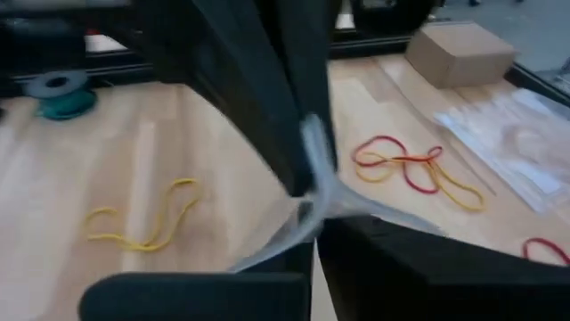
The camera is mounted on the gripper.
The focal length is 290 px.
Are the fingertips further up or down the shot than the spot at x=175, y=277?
The fingertips are further up in the shot.
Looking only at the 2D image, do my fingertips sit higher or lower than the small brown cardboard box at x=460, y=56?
In the 2D image, the fingertips appear lower than the small brown cardboard box at x=460, y=56.
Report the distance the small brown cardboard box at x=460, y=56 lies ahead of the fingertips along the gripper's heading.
Approximately 32.2 centimetres.
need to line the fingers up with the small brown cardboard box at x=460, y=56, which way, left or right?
Pretty sure it's right.
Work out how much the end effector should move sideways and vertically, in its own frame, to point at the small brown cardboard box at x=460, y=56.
Move the gripper 22.7 centimetres to the right and 5.4 centimetres up.
